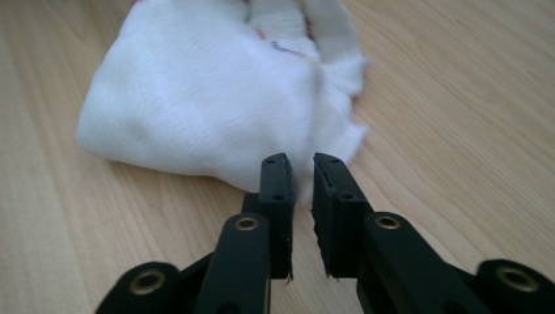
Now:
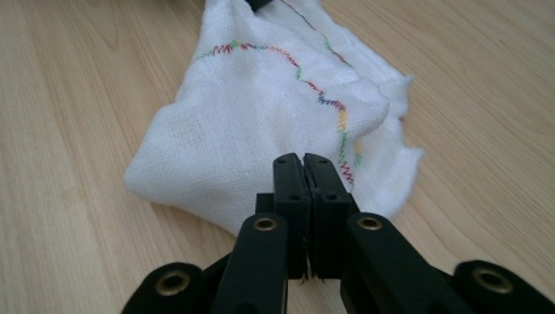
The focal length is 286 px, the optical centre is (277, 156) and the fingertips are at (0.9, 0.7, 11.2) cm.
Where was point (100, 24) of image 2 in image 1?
[68, 16]
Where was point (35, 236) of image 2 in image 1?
[5, 204]
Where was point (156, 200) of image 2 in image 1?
[111, 158]
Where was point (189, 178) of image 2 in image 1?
[138, 137]
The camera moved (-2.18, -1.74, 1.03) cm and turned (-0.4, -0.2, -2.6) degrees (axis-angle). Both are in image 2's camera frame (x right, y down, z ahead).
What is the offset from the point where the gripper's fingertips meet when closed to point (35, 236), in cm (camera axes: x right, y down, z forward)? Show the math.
In image 1: (5, 204)
Lens distortion: small
Without the rotation = (5, 204) rotated by (0.4, 0.2, 2.6) degrees = (5, 189)
Disparity in y = 189 - 236 = -47 px
Pixels from centre = 189 - 156 = 33 px
Depth = (focal length * move down - pixels from centre * move ahead) / disparity = (286 * (-1.74) - 33 * 1.03) / (-47) = (-497.64 - 33.99) / (-47) = -531.63 / (-47) = 11.3 cm
Right of the camera = (x - centre x) * depth / focal length = (35 - 277) * 11.3 / 286 = -9.6 cm
Down from the camera = (y - centre y) * depth / focal length = (236 - 156) * 11.3 / 286 = 3.2 cm
Offset = (right, down, depth) - fingertips = (-9.6, 3.2, 11.3) - (0.9, 0.7, 11.2) = (-10.5, 2.5, 0.1) cm
Would the fingertips close on that exact spot? no
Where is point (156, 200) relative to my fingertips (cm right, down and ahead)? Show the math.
In image 1: (111, 158)
Lens distortion: small
Without the rotation = (111, 158) rotated by (0.4, 0.2, 2.6) degrees = (112, 149)
Disparity in y = 149 - 200 = -51 px
Pixels from centre = 149 - 156 = -7 px
Depth = (focal length * move down - pixels from centre * move ahead) / disparity = (286 * (-1.74) - (-7) * 1.03) / (-51) = (-497.64 - (-7.21)) / (-51) = -490.43 / (-51) = 9.6 cm
Right of the camera = (x - centre x) * depth / focal length = (156 - 277) * 9.6 / 286 = -4.1 cm
Down from the camera = (y - centre y) * depth / focal length = (200 - 156) * 9.6 / 286 = 1.5 cm
Offset = (right, down, depth) - fingertips = (-4.1, 1.5, 9.6) - (0.9, 0.7, 11.2) = (-5.0, 0.8, -1.6) cm
Would the fingertips close on that exact spot? maybe
